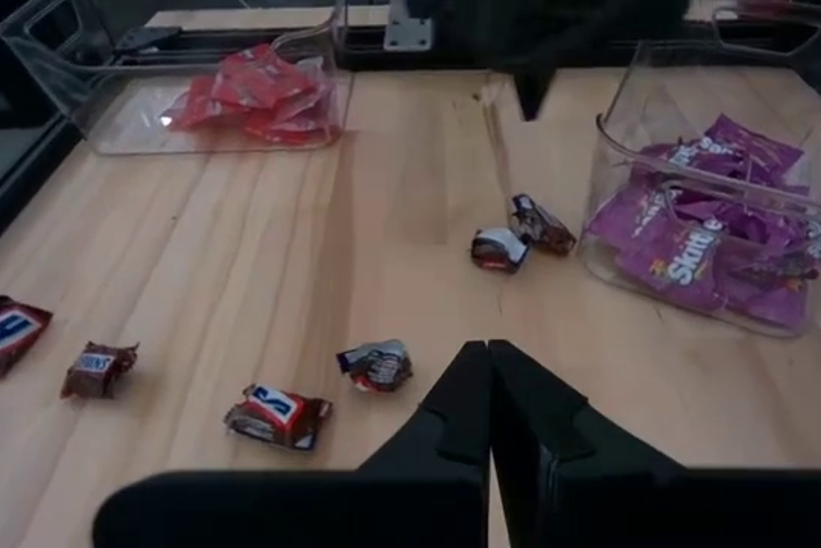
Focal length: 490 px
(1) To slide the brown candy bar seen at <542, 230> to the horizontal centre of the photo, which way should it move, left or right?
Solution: Left
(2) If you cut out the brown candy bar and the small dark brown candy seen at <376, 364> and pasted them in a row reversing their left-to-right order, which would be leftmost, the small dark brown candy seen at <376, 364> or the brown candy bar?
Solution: The brown candy bar
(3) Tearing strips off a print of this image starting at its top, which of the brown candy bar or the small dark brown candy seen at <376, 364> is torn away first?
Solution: The brown candy bar
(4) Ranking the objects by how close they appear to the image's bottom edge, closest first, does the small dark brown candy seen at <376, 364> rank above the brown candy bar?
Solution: Yes
